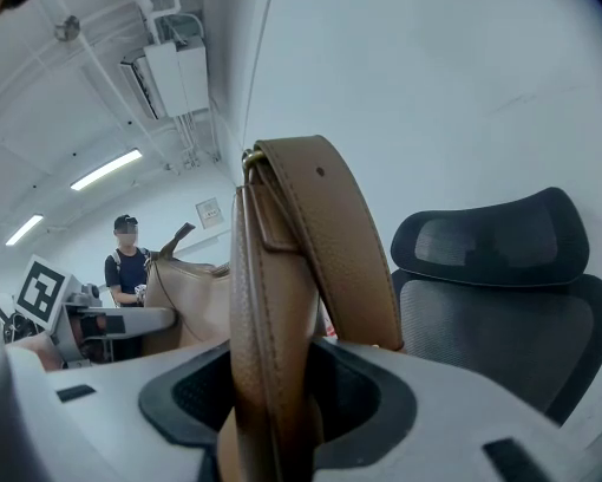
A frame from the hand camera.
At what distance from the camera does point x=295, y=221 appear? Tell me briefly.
Looks like 3.5 inches.
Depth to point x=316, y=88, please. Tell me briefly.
Roughly 22.6 inches from the viewpoint.
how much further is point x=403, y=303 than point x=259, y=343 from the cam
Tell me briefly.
About 15.8 inches.
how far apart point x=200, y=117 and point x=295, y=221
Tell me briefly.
Estimated: 126.3 inches.
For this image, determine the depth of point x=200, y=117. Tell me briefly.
I'd estimate 85.7 inches.
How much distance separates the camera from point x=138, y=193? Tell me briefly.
Roughly 111.1 inches.
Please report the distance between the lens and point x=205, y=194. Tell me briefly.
The depth is 135.1 inches.
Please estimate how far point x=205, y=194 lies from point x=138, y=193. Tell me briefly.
roughly 59.9 inches
